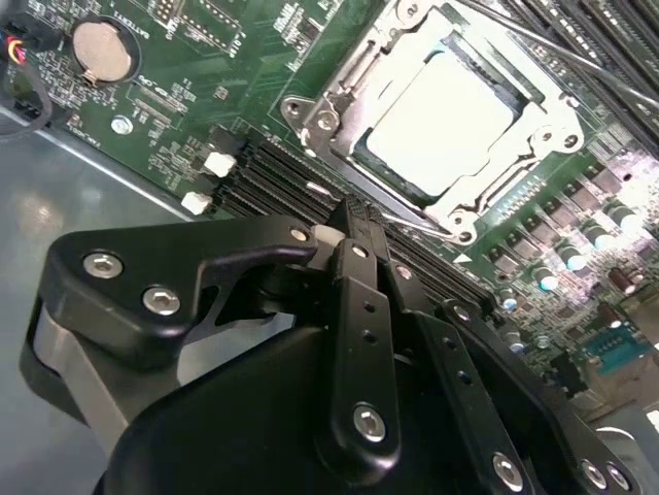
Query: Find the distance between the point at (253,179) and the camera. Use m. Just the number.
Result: 0.170
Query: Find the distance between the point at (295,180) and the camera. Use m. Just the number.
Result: 0.172
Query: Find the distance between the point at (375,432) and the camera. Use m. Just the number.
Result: 0.062
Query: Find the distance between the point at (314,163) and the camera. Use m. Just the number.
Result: 0.168
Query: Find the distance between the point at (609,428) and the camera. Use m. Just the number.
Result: 0.200
